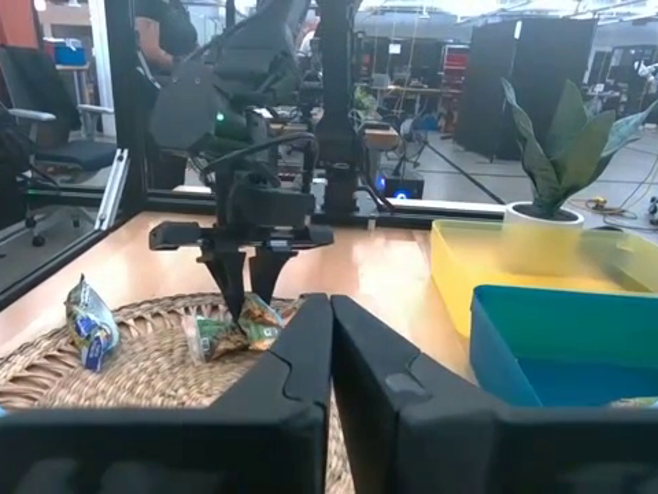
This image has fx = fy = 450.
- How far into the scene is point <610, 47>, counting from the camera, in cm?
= 455.5
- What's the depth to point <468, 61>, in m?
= 4.998
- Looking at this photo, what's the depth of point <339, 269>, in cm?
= 59.3
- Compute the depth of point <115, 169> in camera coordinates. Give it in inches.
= 27.8
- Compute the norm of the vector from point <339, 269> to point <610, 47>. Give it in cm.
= 521.1
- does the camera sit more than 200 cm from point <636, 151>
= yes
